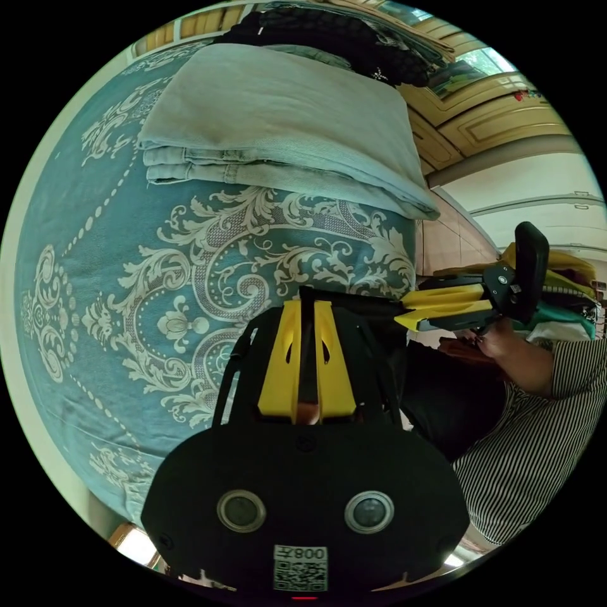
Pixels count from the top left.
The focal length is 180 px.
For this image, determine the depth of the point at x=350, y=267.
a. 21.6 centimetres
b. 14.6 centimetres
a
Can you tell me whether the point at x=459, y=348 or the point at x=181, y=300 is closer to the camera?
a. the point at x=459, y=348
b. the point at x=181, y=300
b
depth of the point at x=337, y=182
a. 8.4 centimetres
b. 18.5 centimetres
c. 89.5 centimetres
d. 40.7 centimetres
b
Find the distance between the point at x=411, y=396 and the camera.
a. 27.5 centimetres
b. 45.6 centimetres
a
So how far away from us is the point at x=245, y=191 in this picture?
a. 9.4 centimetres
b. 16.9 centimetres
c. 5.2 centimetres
b
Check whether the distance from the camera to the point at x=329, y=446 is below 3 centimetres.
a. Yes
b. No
b
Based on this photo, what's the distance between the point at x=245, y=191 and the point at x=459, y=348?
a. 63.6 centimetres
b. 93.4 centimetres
b
